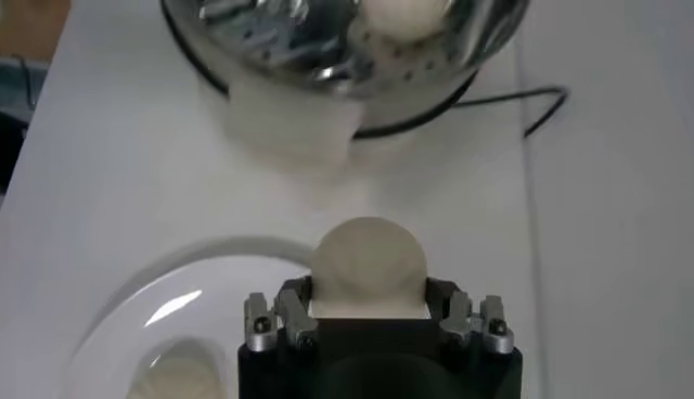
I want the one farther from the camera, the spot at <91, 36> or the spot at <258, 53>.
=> the spot at <91, 36>
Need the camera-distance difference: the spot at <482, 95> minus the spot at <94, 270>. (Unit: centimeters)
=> approximately 13.5 cm
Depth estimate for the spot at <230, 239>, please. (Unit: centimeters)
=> approximately 38.6 cm
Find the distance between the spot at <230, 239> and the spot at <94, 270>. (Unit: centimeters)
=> approximately 13.3 cm
